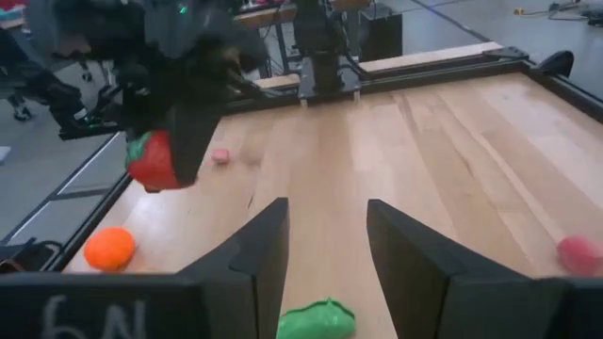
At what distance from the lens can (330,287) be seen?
29.7cm

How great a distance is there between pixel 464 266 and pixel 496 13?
4719 millimetres

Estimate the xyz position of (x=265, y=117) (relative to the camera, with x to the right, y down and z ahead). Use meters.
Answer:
(-0.073, -0.103, 0.635)

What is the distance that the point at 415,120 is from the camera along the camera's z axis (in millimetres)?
519

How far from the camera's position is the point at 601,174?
1.139 ft

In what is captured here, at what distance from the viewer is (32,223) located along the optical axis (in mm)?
1859

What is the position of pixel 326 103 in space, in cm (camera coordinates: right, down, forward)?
(5.4, -13.2, 63.5)

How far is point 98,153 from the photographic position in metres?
2.53

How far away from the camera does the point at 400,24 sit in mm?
2337

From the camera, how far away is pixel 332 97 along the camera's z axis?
62.4 centimetres

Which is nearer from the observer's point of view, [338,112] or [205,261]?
[205,261]

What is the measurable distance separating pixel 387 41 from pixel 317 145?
2205mm

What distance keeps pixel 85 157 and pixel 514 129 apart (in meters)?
2.92

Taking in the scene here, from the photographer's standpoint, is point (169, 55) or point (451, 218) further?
point (451, 218)

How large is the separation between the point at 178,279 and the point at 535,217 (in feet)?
1.27

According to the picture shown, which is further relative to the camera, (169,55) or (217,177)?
(217,177)

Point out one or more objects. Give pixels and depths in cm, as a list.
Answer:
- cucumber (316, 321): 24.4 cm

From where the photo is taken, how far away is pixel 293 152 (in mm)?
507
